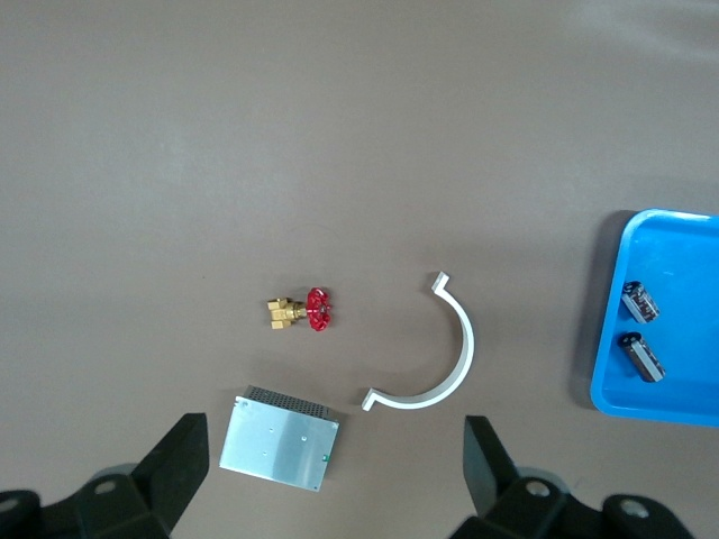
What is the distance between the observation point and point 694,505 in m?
0.603

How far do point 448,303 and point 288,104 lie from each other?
12.34 inches

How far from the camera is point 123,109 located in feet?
1.689

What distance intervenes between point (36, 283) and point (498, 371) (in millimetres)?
599

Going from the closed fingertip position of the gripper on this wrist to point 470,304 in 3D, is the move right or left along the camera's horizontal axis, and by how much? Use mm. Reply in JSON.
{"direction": "right", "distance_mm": 147}

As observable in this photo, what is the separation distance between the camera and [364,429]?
1.891 feet

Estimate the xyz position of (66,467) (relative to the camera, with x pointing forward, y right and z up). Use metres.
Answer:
(0.576, -0.395, -0.258)

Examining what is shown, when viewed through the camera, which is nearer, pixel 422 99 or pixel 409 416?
pixel 422 99

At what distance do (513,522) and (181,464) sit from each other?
95 millimetres

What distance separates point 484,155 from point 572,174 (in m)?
0.113

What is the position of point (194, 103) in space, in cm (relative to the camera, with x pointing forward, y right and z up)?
(51.6, -20.0, 20.3)

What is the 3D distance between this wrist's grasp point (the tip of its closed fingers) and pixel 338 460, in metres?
0.458

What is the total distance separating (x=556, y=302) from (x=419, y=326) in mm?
179

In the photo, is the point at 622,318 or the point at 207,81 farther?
the point at 622,318

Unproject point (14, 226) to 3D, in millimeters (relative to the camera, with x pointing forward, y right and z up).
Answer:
(532, -430, 59)

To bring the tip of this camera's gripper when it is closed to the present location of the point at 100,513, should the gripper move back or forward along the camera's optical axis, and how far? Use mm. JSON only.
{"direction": "back", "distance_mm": 68}

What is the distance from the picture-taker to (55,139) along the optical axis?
51.8cm

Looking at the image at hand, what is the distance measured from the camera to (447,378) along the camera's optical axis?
22.10 inches

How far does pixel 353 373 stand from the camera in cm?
56.5

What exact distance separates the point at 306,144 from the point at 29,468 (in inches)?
22.12

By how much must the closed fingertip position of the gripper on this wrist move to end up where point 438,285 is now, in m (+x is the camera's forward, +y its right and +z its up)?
(0.361, 0.101, 0.049)

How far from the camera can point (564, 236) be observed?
546 millimetres

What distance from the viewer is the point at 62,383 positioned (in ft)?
1.838

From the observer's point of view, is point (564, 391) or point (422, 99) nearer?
point (422, 99)

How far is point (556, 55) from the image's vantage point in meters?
0.517
